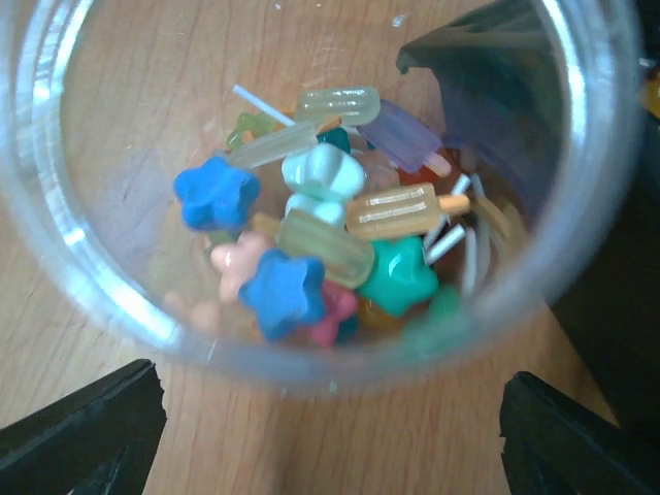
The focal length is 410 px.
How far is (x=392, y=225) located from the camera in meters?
0.116

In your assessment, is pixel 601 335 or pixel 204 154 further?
pixel 204 154

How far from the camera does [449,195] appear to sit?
119 mm

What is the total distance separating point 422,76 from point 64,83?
129 mm

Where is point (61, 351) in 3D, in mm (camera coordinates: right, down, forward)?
(-94, 37, 140)

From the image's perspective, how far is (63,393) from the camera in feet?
0.452

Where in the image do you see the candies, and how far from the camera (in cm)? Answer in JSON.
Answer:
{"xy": [284, 292], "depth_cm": 10.0}

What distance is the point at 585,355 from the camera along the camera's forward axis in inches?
5.27

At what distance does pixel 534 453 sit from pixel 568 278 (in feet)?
0.189

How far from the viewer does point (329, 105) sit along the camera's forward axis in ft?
0.425

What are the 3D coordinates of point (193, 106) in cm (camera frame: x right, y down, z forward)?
(-5.3, -5.4, 15.5)

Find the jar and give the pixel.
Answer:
(62,237)

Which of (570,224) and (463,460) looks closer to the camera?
(570,224)

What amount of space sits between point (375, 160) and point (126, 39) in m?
0.113

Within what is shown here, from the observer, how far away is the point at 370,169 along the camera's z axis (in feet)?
0.442

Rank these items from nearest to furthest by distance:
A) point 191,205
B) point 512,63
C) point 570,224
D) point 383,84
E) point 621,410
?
point 570,224
point 512,63
point 191,205
point 621,410
point 383,84

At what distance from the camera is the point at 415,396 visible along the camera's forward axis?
0.138 m

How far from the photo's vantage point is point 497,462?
13.4 centimetres

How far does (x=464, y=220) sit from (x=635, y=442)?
7.1 cm
